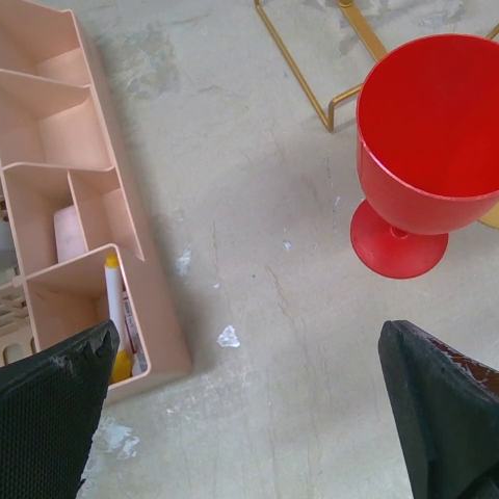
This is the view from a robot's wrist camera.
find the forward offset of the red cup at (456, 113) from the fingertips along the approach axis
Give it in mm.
The red cup is 135 mm ahead.
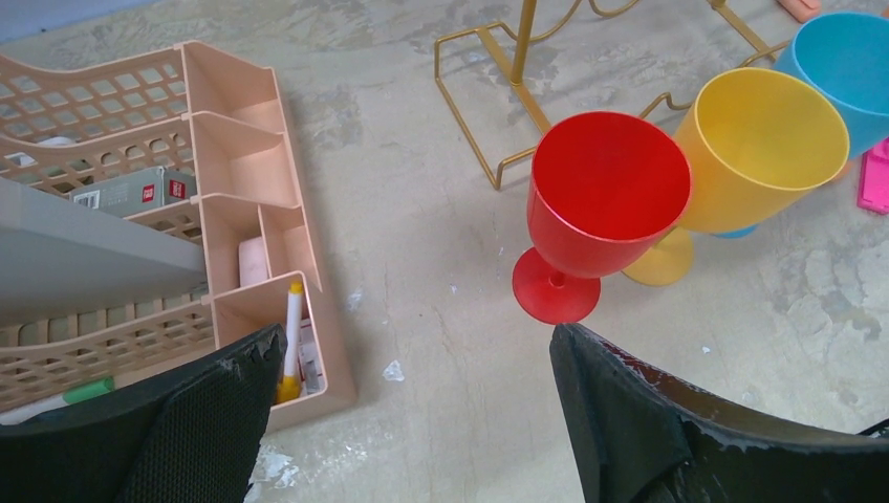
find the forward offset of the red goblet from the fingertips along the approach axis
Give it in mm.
The red goblet is 149 mm ahead.
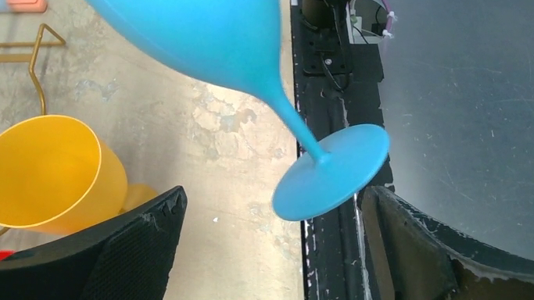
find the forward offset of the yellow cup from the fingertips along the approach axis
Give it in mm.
The yellow cup is 77 mm ahead.
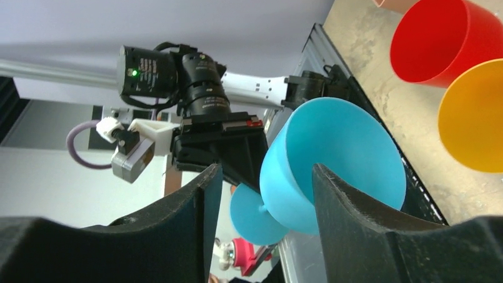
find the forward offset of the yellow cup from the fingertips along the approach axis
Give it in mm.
The yellow cup is 87 mm ahead.
